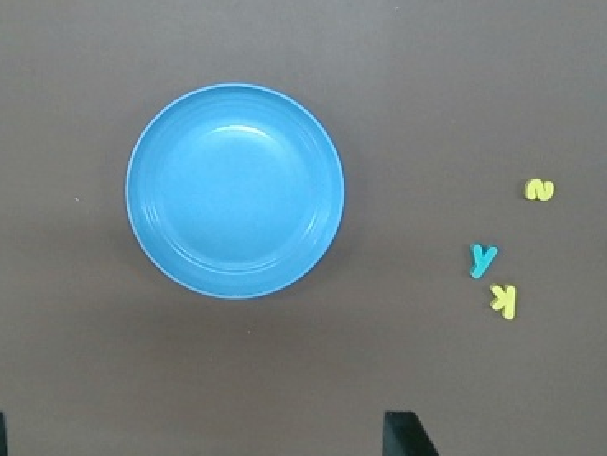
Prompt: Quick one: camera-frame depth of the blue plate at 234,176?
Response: Roughly 59.7 cm from the viewpoint.

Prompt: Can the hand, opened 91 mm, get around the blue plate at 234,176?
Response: no

